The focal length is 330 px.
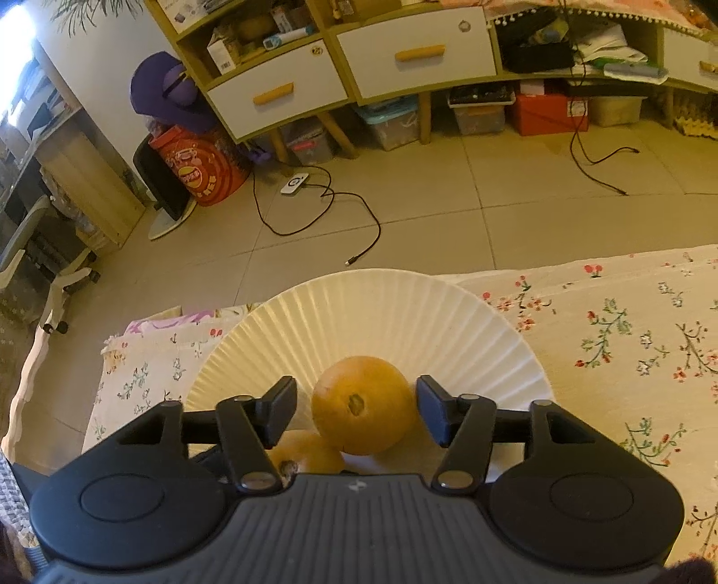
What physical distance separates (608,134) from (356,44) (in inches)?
29.15

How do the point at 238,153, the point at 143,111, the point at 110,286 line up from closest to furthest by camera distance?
the point at 143,111 → the point at 238,153 → the point at 110,286

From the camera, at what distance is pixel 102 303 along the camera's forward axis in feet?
3.65

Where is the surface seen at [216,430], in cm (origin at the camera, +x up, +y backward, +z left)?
(-3.8, -9.1, 4.3)

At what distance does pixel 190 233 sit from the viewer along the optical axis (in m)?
1.08

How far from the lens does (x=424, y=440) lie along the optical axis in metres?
0.16

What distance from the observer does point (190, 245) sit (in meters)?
1.03

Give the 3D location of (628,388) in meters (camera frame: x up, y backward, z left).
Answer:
(-0.047, -0.137, -0.153)

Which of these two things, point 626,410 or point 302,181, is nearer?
point 626,410

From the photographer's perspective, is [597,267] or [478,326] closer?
[478,326]

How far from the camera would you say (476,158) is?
0.78 metres

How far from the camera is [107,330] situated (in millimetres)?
987

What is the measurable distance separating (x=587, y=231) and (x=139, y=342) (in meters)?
0.78

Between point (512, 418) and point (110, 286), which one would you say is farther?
point (110, 286)

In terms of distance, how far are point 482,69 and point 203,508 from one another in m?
0.91

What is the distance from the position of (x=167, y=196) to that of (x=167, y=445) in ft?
4.06

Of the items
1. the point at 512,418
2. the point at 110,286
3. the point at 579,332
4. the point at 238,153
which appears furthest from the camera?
the point at 110,286

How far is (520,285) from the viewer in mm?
198

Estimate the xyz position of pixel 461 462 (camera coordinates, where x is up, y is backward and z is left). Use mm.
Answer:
(-32, -61, -22)

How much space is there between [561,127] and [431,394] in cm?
96.4

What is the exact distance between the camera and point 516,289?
19.7 centimetres

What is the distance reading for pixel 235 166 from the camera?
107.4cm

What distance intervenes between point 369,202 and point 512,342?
2.354 ft
